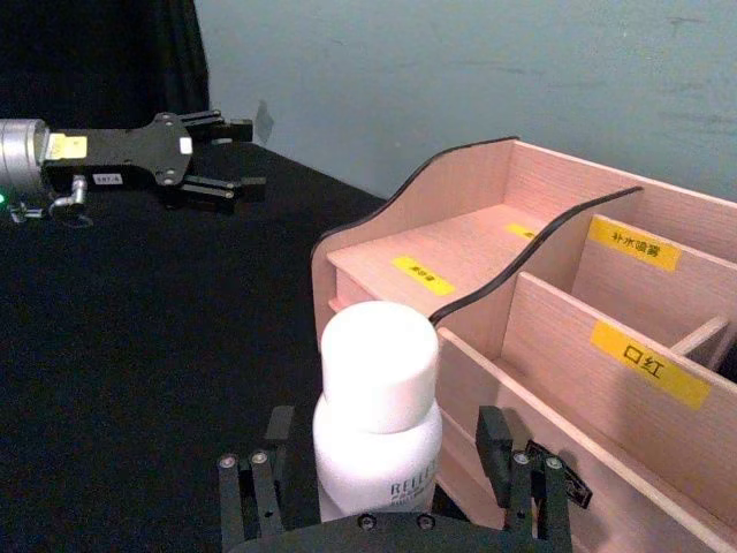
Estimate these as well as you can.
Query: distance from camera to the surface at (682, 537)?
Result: ~14.3 centimetres.
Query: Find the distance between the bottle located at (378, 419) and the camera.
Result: ~13.0 centimetres.
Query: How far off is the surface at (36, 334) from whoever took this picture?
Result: ~35.9 centimetres.
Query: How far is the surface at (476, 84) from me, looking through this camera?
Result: ~44.9 centimetres.
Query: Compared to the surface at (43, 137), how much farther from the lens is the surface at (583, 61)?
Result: ~5.3 centimetres.
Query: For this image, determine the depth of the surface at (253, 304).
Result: ~39.9 centimetres.
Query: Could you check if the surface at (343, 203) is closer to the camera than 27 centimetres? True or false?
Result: False.
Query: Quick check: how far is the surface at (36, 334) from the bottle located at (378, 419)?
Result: ~35.1 centimetres.
